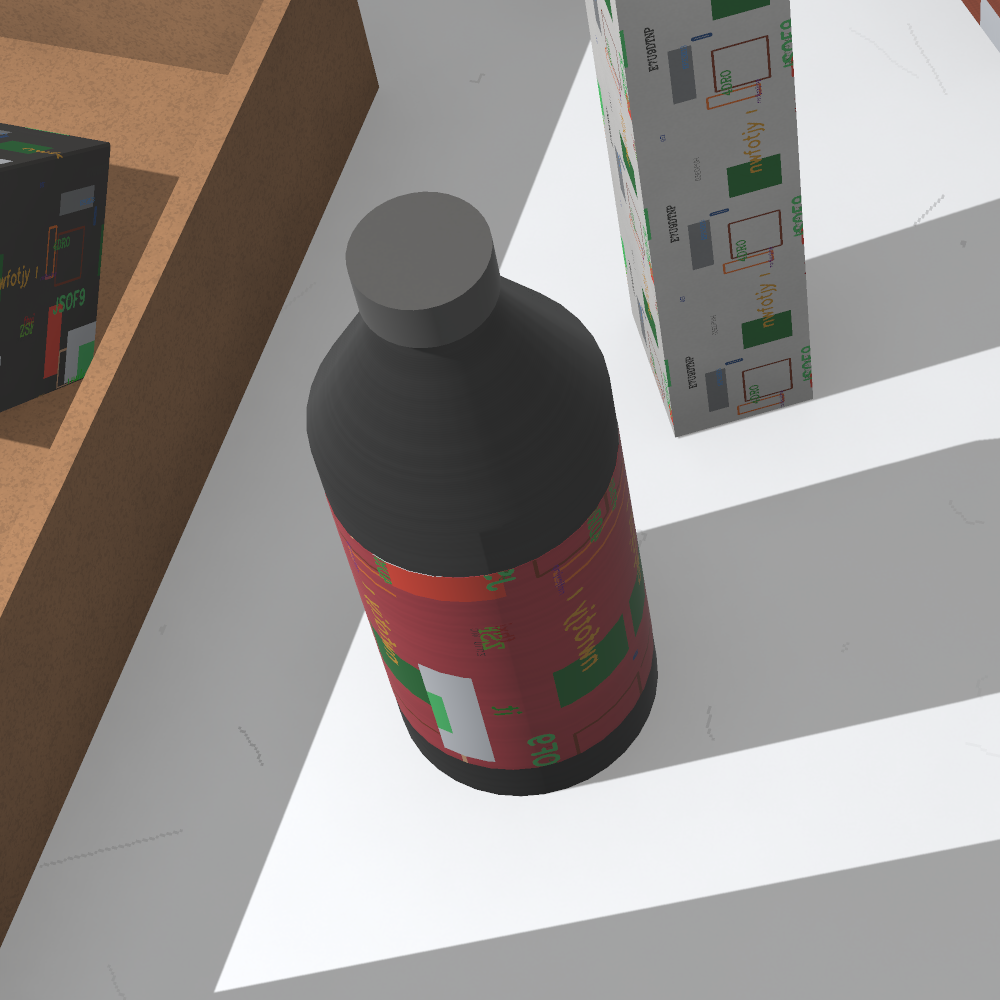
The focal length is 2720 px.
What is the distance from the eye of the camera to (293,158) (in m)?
0.759

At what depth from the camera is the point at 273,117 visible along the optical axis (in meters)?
0.739

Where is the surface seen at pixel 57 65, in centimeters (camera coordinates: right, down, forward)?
(-13.5, -13.3, 83.1)

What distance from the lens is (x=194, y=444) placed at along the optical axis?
0.732m

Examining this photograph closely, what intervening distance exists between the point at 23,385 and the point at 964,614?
0.255 metres

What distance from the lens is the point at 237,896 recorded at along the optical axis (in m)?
0.677

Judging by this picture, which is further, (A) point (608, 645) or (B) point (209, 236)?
(B) point (209, 236)

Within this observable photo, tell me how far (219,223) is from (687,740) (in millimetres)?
184

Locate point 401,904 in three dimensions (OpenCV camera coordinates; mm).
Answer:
(-24, 100, 670)

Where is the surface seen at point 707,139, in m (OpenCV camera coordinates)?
(0.048, -0.084, 0.634)

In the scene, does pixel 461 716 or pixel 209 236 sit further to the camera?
pixel 209 236

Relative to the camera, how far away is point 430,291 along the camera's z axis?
21.34 inches

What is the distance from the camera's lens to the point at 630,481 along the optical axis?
0.727 meters

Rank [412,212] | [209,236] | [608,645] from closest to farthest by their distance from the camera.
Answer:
[412,212] → [608,645] → [209,236]

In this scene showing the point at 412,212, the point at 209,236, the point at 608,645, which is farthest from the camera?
the point at 209,236

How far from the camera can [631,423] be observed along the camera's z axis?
29.02 inches

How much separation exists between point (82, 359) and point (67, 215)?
0.046 m

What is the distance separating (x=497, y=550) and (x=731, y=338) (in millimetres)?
142

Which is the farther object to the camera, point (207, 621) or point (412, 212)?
point (207, 621)

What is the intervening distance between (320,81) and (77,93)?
0.096 metres

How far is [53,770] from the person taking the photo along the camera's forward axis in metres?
0.687

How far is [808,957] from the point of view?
64.8cm

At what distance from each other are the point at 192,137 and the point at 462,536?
0.893ft
